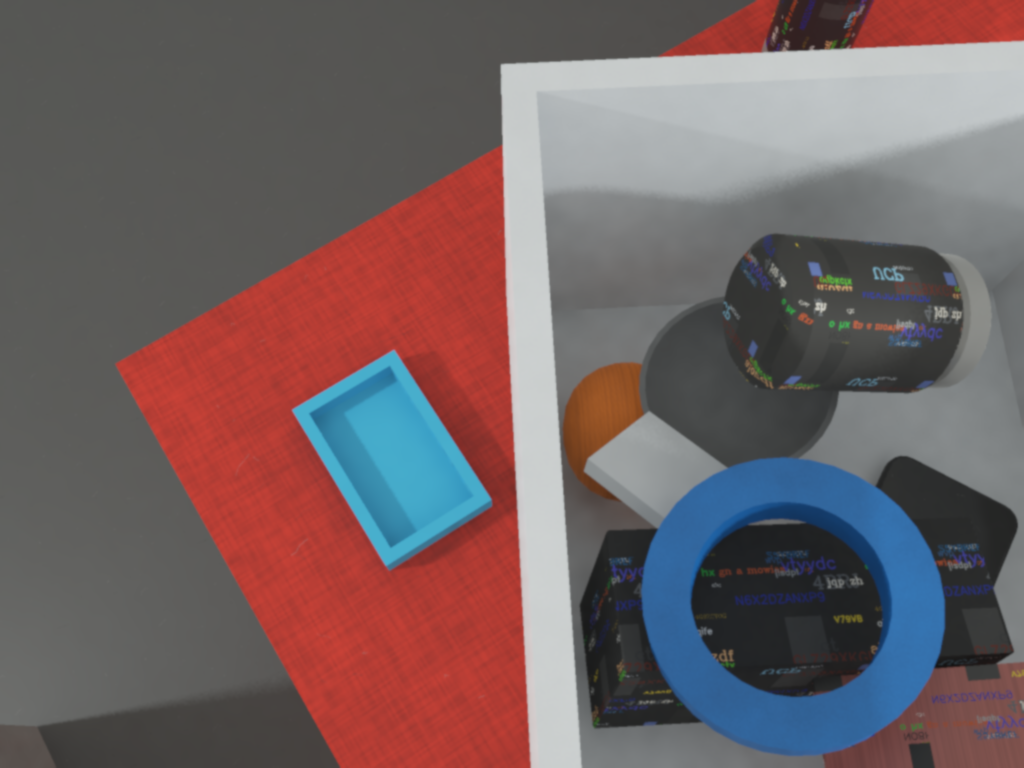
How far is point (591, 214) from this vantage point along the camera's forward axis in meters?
0.50

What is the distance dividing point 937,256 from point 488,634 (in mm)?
291

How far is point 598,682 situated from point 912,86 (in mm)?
291

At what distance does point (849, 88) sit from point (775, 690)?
25.9cm

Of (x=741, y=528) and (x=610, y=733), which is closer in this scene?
(x=741, y=528)

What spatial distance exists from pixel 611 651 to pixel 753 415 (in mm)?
140

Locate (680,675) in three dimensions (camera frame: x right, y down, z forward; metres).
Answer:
(0.064, 0.112, 0.398)

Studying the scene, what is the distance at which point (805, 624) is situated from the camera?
17.23 inches

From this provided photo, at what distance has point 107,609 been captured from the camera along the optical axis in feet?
3.98

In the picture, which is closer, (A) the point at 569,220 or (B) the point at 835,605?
(B) the point at 835,605

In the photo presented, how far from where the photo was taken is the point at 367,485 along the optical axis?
0.58 metres

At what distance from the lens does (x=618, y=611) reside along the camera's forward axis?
435 mm

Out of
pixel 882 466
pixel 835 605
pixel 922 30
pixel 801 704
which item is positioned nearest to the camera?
pixel 801 704

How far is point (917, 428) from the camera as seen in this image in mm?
587

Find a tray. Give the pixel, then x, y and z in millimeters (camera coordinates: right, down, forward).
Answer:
(392, 459), at (-67, 42, 582)

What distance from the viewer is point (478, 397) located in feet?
1.96

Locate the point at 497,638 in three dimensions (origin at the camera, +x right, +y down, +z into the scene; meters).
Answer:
(-0.008, 0.135, 0.552)

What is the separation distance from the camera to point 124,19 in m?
1.49
